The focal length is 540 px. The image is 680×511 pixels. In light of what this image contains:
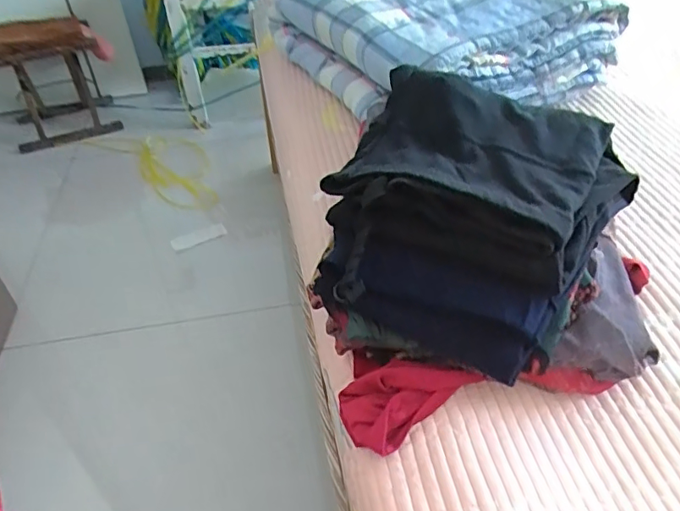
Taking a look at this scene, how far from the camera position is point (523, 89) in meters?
0.71

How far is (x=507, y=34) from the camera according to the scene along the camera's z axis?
684 mm

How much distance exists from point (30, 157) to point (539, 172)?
173.0 centimetres

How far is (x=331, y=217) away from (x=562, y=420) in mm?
243

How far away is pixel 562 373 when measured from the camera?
0.42 metres

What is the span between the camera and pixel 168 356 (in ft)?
3.95

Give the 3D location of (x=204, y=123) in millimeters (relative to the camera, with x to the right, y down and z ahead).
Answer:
(-441, -430, 1757)

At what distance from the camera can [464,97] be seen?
20.93 inches

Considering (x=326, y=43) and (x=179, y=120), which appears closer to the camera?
(x=326, y=43)

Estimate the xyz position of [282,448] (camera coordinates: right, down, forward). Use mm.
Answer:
(-133, 444, 1243)

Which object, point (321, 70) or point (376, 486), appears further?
point (321, 70)

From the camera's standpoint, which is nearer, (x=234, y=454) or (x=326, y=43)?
(x=326, y=43)

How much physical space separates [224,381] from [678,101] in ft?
3.28

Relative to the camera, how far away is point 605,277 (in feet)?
1.51

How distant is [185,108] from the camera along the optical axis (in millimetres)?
1733

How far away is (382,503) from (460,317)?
5.54 inches

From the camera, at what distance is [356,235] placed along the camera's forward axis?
0.42 metres

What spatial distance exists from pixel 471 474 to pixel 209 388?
3.105 feet

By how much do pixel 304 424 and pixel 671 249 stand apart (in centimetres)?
88.6

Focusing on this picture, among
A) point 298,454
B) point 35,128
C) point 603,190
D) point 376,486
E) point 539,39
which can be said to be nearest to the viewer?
point 376,486

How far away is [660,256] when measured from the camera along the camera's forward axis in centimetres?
53.1

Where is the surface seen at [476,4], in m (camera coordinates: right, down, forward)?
(0.192, -0.353, 0.760)

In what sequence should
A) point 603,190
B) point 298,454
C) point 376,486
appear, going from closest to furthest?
point 376,486
point 603,190
point 298,454
